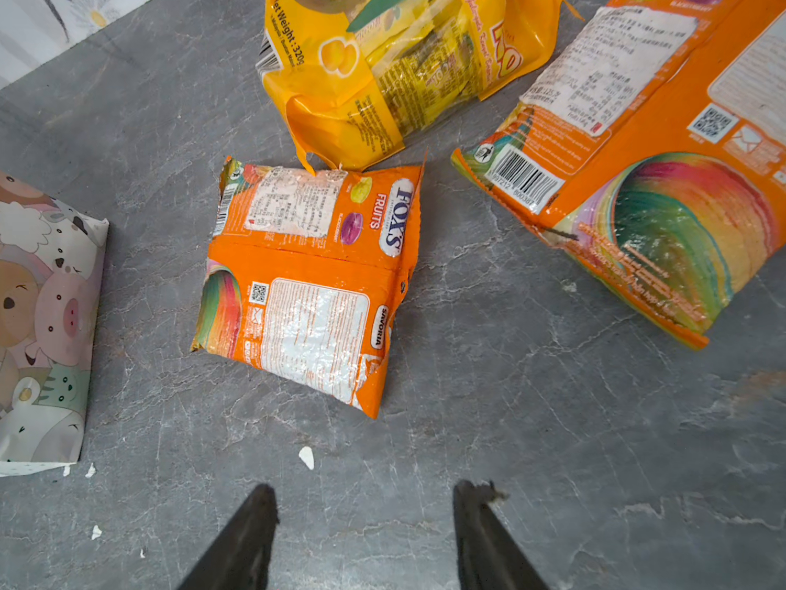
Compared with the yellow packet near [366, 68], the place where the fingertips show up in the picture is lower.
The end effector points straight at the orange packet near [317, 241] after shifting 22 mm left and 26 mm up.
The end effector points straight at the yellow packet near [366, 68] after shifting 6 mm right and 106 mm up.
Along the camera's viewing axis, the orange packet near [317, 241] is 202 mm out.
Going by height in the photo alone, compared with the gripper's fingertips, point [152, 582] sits lower.
